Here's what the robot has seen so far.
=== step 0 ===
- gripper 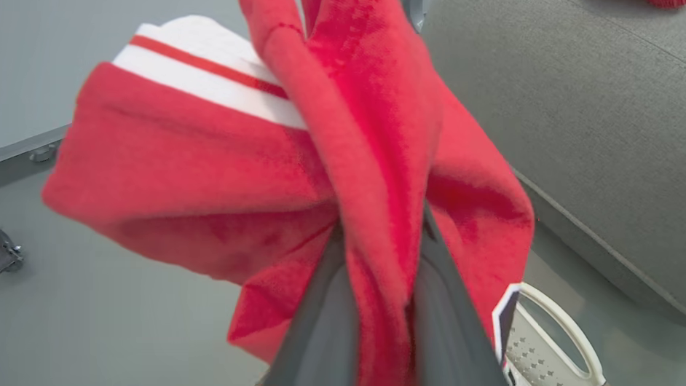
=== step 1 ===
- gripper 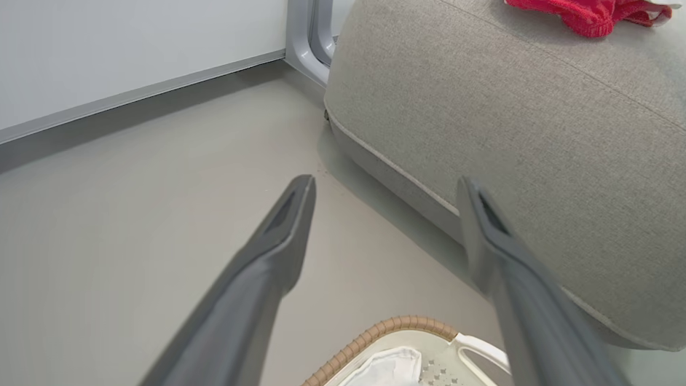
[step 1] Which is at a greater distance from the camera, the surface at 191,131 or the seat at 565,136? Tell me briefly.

The more distant is the surface at 191,131.

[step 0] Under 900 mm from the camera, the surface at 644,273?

yep

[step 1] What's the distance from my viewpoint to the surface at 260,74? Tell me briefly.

Roughly 765 mm.

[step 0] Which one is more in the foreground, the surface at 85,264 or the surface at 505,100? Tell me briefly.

The closer one is the surface at 505,100.

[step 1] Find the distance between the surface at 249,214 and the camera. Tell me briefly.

Estimated at 533 mm.

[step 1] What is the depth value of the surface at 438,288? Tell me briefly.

The surface at 438,288 sits about 507 mm away.

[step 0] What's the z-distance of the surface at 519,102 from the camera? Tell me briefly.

That's 413 mm.

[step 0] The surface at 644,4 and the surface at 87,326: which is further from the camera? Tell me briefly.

I think the surface at 87,326.

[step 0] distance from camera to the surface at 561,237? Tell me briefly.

Somewhere near 478 mm.

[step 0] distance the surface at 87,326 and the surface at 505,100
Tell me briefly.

Approximately 591 mm.

